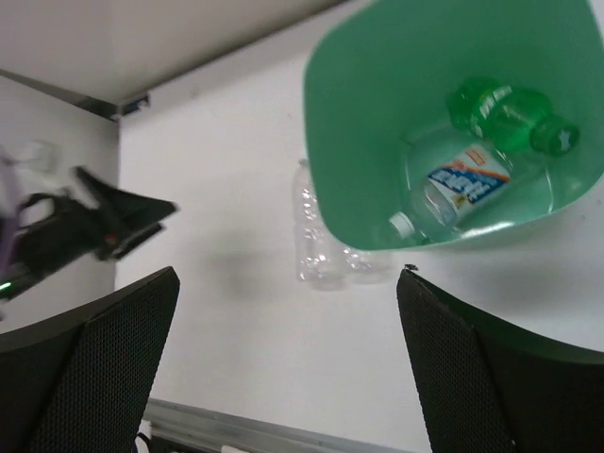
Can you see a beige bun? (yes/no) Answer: No
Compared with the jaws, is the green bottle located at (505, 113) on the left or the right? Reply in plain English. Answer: The green bottle located at (505, 113) is positioned to the gripper's right.
